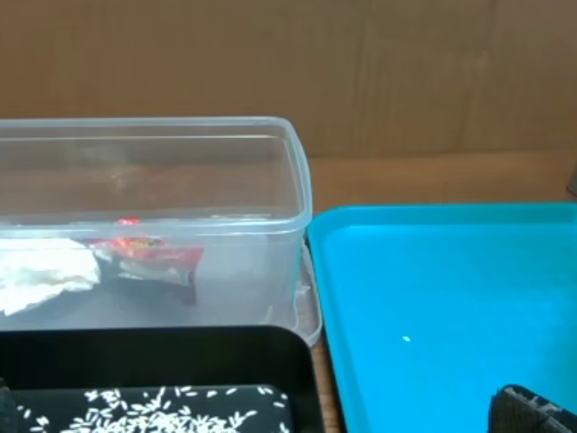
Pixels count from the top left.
If I'm looking through this camera, how far away is the spot at (3,322)?
A: 0.579 m
B: 0.295 m

B

If I'm looking through this camera, how far away is the spot at (146,213)?
A: 0.961 m
B: 0.466 m
C: 0.226 m
D: 1.984 m

B

If I'm looking through this camera, how far away is the spot at (205,55)?
A: 0.977 m
B: 0.554 m

B

If I'm looking through this camera, how far away is the spot at (65,361)?
A: 0.480 m
B: 0.284 m
C: 0.810 m

B

If I'm looking through this camera, how far away is the spot at (253,40)?
A: 0.553 m
B: 0.348 m

A

If I'm looking through this camera, how far away is the spot at (153,210)?
A: 0.467 m
B: 0.124 m
C: 0.241 m
D: 0.908 m

A

